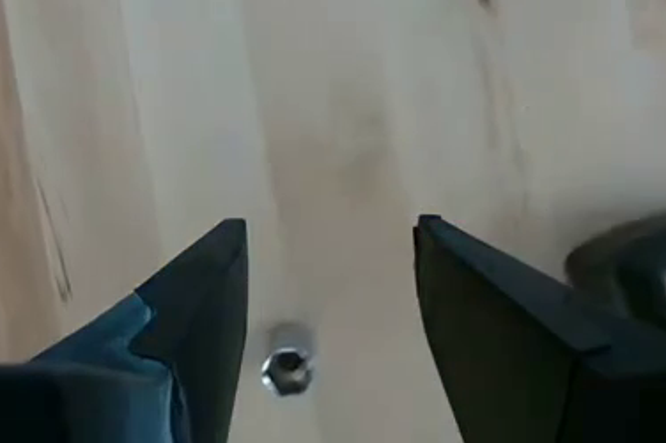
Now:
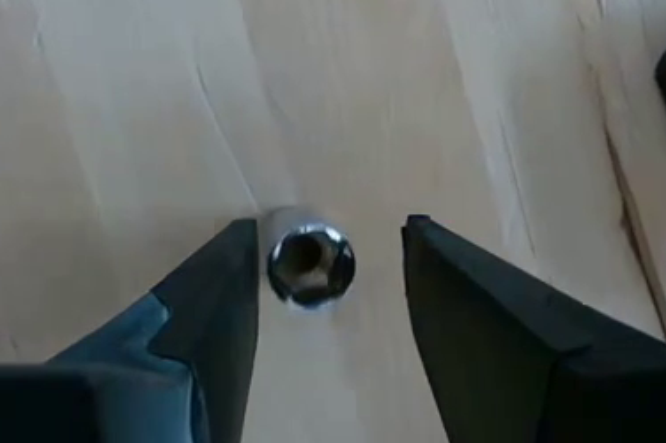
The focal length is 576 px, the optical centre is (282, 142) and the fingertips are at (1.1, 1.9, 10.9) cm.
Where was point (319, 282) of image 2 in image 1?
[298, 379]
